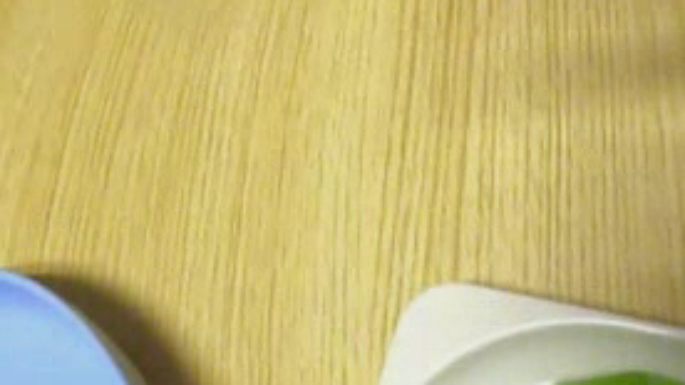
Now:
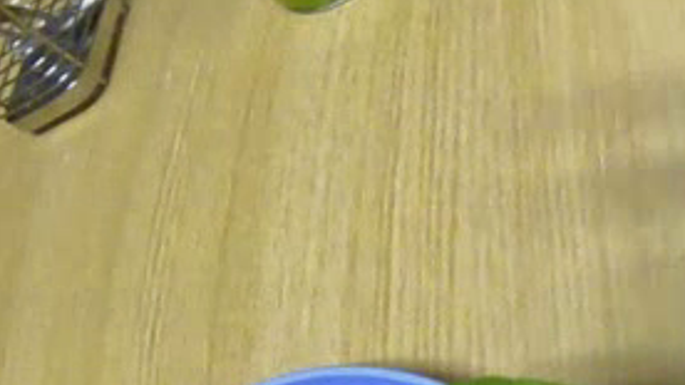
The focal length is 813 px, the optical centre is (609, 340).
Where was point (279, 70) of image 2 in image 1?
out of view
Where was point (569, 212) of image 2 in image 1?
[224, 110]
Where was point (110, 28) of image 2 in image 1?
out of view
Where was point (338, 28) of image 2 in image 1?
out of view
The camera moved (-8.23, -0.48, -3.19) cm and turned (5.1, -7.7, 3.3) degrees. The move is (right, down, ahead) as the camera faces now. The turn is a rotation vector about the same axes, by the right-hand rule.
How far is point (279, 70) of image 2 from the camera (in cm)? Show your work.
In image 1: out of view, so can't triangulate
Depth by eye ≈ 34.9 cm
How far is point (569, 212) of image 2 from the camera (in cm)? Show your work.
In image 1: (224, 110)
Lens distortion: too large to triangulate
Depth by eye ≈ 28.7 cm
